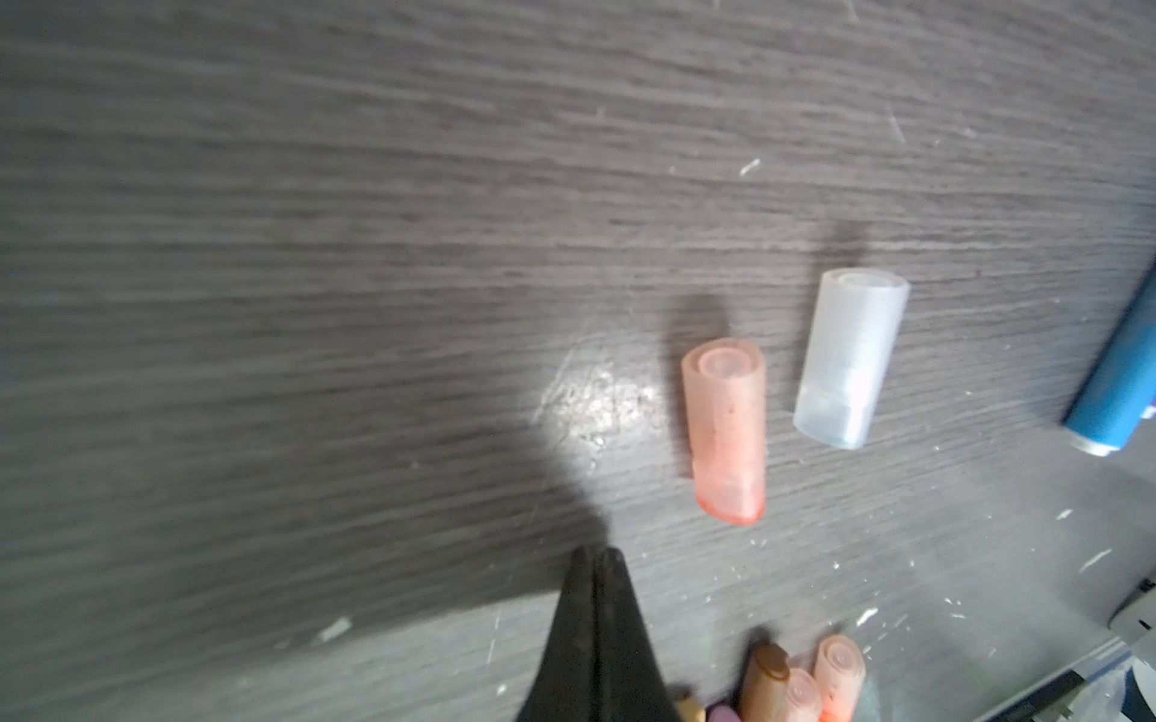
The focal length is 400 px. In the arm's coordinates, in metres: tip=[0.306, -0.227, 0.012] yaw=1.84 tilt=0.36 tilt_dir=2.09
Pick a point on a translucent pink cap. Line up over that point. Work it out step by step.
Translucent pink cap: pixel (726, 431)
Spot straight below the gripper: (584, 567)
Gap right in the image: about 0.024 m
Gap up in the image: about 0.039 m
Image right, in the arm's axes = (cos(yaw), sin(yaw)) = (cos(1.84), sin(1.84)) = (-0.266, 0.964)
Image up, in the arm's axes = (-sin(yaw), cos(yaw)) = (-0.964, -0.266)
Move = gap right * image right + gap up * image up = 0.024 * (-0.266, 0.964) + 0.039 * (-0.964, -0.266) = (-0.044, 0.013) m
Target = tip + move = (0.306, -0.227) + (-0.044, 0.013) = (0.262, -0.214) m
Distance to move = sqrt((-0.044)^2 + 0.013^2) = 0.046 m
Lined up before the move (within 0.02 m)? 0.046 >= 0.02, so no
